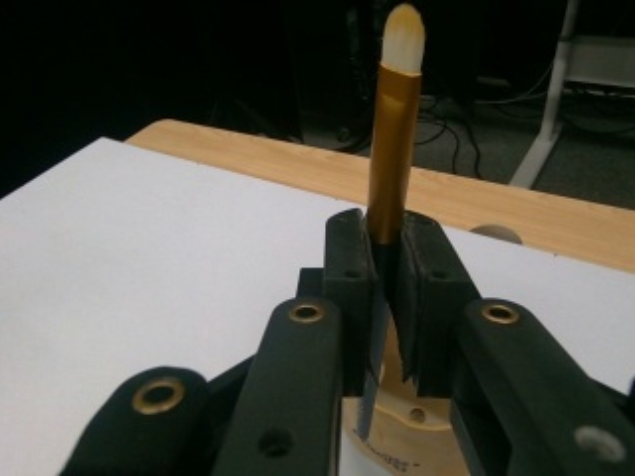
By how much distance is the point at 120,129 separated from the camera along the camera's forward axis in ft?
4.437

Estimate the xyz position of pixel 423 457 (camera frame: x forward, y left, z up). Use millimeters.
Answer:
(190, -48, -98)

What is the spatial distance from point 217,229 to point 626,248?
0.362m

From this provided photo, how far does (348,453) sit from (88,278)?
29.3 cm

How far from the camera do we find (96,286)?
1.307ft

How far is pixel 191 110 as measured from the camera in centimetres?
159.6

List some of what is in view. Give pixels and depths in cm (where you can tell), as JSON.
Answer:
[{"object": "brush", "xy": [391, 157]}, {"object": "cup", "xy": [401, 433], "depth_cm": 18.0}]

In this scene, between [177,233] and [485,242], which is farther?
[177,233]

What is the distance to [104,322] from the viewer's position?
363mm

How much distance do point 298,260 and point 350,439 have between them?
16.1 cm

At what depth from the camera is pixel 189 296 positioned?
0.365m

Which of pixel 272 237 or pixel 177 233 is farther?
pixel 177 233

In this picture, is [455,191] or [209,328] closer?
[209,328]

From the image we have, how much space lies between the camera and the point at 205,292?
0.366 metres

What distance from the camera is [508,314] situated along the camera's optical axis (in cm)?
6.9

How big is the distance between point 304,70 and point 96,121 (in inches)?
28.34

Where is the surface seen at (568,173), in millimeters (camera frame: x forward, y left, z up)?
(1448, -877, 226)

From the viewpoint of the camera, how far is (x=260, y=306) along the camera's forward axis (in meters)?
0.342
